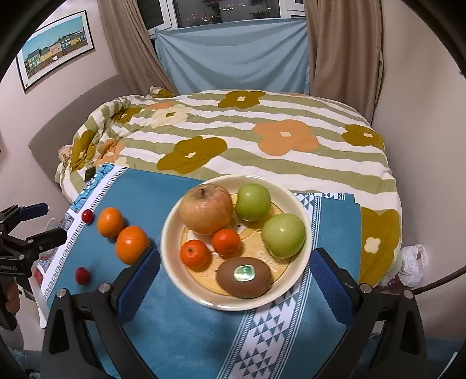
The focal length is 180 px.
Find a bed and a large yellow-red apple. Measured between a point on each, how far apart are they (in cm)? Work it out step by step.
Bed: pixel (291, 163), depth ≈ 61.0 cm
Large yellow-red apple: pixel (205, 213), depth ≈ 21.2 cm
Gap in the image plane ≈ 28.2 cm
Depth gap = 61.0 − 21.2 = 39.8 cm
Total distance = √(gap in the image plane² + depth gap²) = √(28.2² + 39.8²) = 48.8 cm
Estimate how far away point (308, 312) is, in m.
0.17
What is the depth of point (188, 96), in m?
1.13
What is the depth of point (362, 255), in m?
0.36
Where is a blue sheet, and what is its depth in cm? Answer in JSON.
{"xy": [233, 55], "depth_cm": 109.1}
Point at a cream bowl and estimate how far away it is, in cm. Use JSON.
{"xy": [172, 262], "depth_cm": 21.1}
